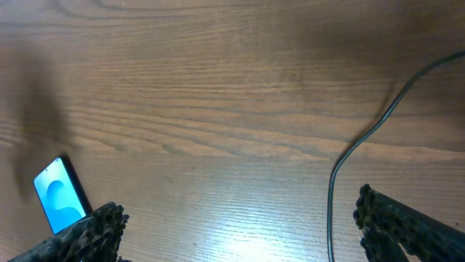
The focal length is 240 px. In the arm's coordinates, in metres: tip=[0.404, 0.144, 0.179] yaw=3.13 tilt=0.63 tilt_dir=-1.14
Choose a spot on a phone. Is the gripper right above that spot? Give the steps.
Phone: at (65, 203)
Spot straight below the gripper: (278, 181)
Error right in the image ≈ -0.314 m
Error up in the image ≈ -0.044 m
Image right, in the arm's axes = (cos(yaw), sin(yaw)) = (cos(3.13), sin(3.13)) = (-1.000, 0.012)
Image up, in the arm's axes = (-sin(yaw), cos(yaw)) = (-0.012, -1.000)
Move = error right × image right + error up × image up = -0.314 × (-1.000, 0.012) + (-0.044) × (-0.012, -1.000) = (0.315, 0.040) m
Target = tip + move = (0.404, 0.144) + (0.315, 0.040) = (0.719, 0.184) m
Distance to move = √(0.315² + 0.040²) = 0.318 m
Lined up (within 0.02 m)? 0.318 ≥ 0.02, so no
